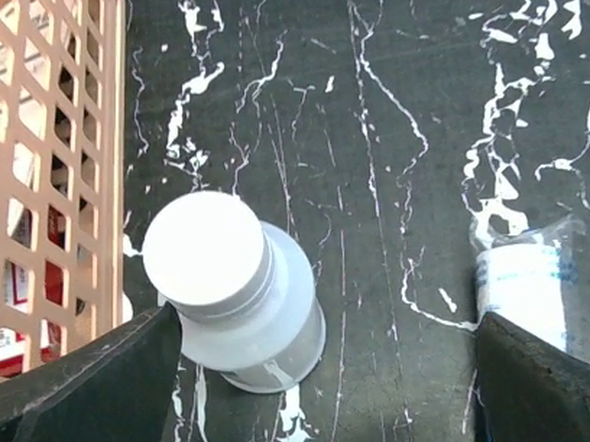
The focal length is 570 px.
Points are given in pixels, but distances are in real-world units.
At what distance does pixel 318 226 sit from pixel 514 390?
0.444 feet

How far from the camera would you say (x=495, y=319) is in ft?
0.44

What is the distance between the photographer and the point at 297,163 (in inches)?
9.96

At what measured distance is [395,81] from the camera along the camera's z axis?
0.26 meters

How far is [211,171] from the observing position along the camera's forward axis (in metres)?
0.26

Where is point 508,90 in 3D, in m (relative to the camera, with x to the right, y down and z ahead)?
(0.096, -0.059, 0.252)

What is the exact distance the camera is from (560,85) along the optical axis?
24.9 centimetres

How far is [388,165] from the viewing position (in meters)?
0.25

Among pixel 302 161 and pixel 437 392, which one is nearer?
pixel 437 392

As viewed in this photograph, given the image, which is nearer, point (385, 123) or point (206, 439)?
point (206, 439)

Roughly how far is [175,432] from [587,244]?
0.18 metres

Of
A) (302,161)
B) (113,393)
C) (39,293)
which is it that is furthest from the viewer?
(302,161)

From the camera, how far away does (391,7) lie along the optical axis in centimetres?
28.0

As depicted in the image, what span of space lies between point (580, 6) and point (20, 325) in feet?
0.89

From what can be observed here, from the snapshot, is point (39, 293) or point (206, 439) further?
point (206, 439)

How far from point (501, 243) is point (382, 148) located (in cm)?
6.6

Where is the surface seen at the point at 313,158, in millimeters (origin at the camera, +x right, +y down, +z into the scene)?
(8, -27, 253)

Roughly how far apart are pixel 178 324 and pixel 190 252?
28mm

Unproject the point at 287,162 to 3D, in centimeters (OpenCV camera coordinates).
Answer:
(-0.3, -2.6, 25.4)

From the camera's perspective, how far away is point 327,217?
241mm

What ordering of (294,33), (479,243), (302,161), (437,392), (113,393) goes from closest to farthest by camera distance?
(113,393), (437,392), (479,243), (302,161), (294,33)

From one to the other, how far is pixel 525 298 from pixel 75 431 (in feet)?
0.49

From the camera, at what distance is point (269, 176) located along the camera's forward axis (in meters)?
0.25
